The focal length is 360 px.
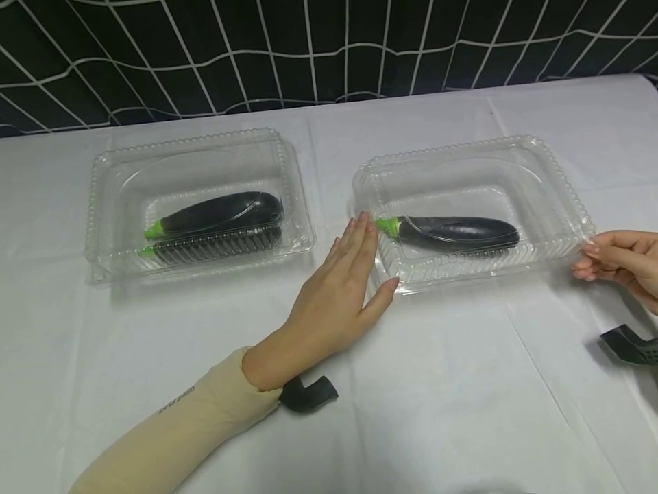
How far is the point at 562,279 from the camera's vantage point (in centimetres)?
39.8

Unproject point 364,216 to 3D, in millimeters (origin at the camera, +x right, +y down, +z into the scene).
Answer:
(37, -35, 368)

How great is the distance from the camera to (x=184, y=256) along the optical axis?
405 mm

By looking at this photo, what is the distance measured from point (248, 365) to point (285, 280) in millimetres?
128

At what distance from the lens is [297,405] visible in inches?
13.07

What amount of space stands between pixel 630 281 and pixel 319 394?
342mm

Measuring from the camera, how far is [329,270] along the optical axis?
0.34 metres

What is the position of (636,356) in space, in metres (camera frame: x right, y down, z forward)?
(0.288, 0.114, 0.321)

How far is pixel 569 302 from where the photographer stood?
390mm

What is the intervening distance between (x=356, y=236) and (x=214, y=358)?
0.21 m

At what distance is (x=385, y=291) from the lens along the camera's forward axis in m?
0.33

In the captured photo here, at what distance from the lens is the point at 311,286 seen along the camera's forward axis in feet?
1.13

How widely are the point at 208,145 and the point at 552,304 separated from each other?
1.417ft

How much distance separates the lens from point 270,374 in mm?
307

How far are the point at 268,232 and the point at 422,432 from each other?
0.28 meters

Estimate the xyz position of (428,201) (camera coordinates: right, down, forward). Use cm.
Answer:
(12.8, -6.5, 45.3)

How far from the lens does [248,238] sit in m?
0.40
